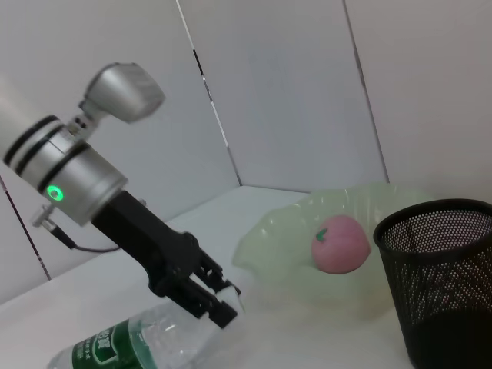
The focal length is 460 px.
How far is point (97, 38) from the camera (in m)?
0.787
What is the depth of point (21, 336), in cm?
61.5
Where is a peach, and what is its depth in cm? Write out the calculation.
Location: (342, 243)
Endpoints: (312, 256), (365, 234)
Apparent span = √((365 - 312)² + (256 - 234)²) = 57 px
True span ≈ 6.1 cm
Depth = focal length × true span / apparent span = 460 × 6.1 / 57 = 49.2 cm
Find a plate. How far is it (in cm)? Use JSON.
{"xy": [269, 246], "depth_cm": 53.6}
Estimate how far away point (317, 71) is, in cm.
64.2
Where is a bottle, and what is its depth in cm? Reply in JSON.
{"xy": [131, 344], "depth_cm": 37.1}
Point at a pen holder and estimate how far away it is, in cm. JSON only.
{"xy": [438, 285], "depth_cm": 29.4}
